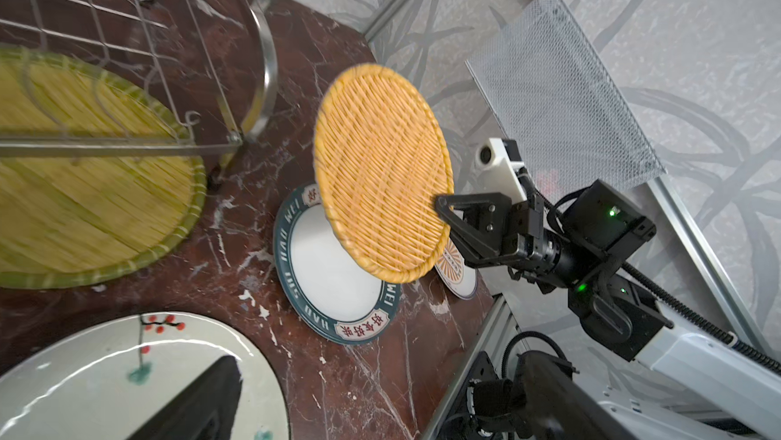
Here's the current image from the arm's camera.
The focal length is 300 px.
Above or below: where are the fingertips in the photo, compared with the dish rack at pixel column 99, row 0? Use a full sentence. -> In the photo, the fingertips are below the dish rack at pixel column 99, row 0.
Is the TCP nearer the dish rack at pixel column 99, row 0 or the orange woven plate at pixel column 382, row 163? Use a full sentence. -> The hand is nearer to either the dish rack or the orange woven plate, and that one is the orange woven plate.
